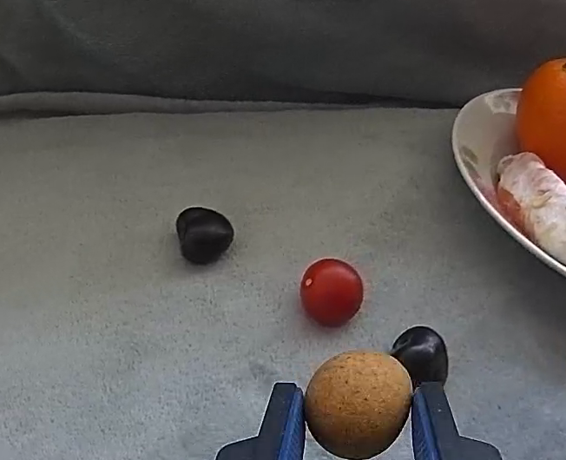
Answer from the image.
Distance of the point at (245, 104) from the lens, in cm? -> About 31.2 centimetres.
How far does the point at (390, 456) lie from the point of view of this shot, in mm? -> I'd say 170 millimetres.
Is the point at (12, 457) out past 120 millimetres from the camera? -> Yes
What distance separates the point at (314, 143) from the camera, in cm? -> That's 28.9 centimetres.
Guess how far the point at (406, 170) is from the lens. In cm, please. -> That's 28.1 centimetres.
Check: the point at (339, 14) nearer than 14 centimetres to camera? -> No
